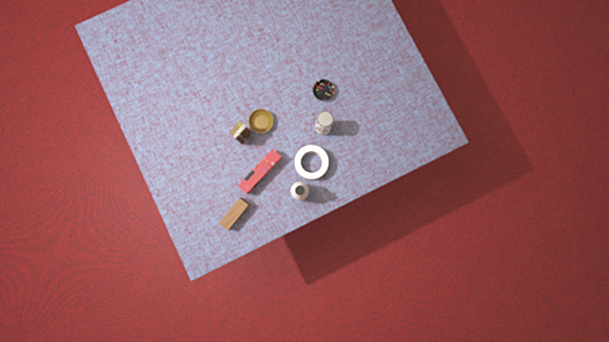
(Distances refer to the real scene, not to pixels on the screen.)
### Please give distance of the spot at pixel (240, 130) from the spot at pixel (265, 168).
approximately 0.151 m

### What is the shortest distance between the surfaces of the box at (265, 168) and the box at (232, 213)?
approximately 0.024 m

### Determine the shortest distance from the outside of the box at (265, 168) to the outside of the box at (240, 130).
approximately 0.096 m

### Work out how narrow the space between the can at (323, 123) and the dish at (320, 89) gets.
approximately 0.067 m

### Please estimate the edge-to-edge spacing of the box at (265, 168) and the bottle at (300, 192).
approximately 0.096 m

